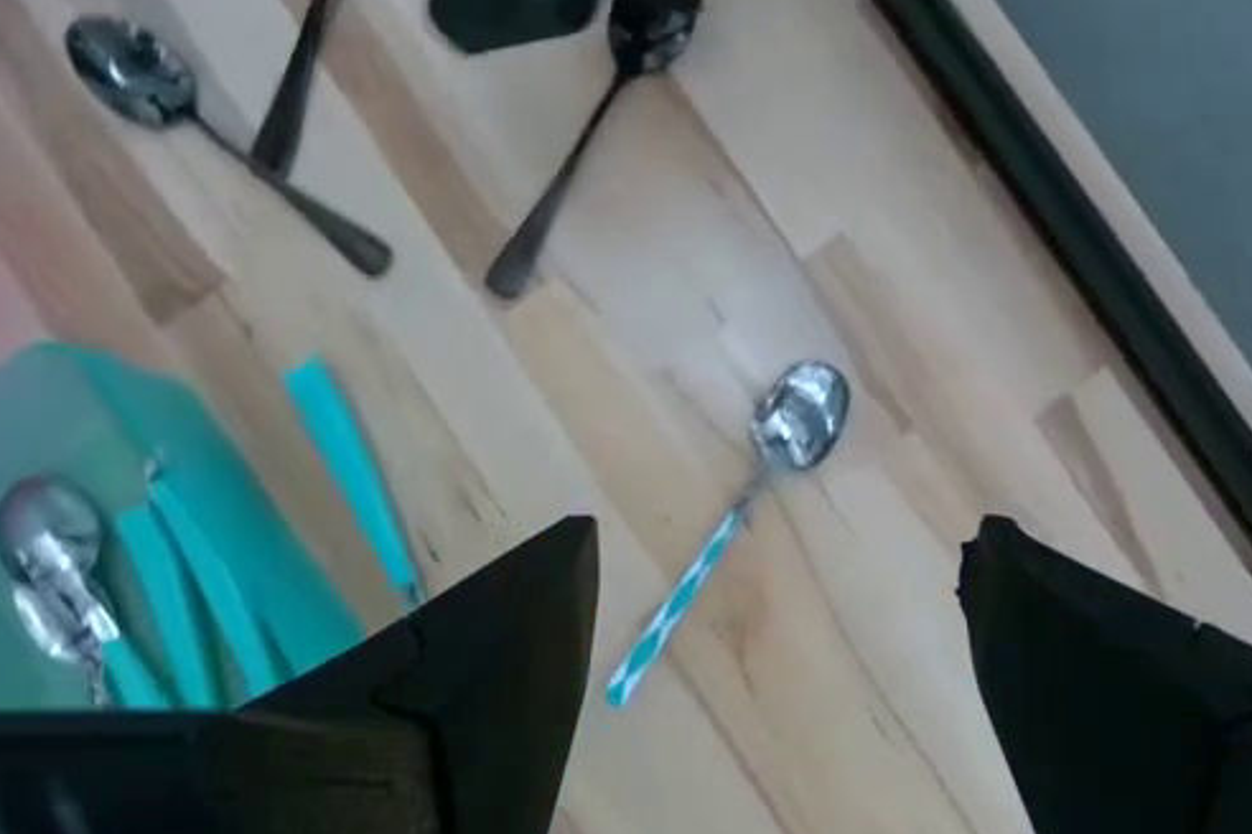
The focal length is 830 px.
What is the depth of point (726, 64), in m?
0.38
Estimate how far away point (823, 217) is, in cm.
37.3
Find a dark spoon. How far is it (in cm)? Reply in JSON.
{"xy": [650, 29], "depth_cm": 36.1}
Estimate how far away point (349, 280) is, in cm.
37.7
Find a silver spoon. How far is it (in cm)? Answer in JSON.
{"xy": [136, 75], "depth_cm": 37.0}
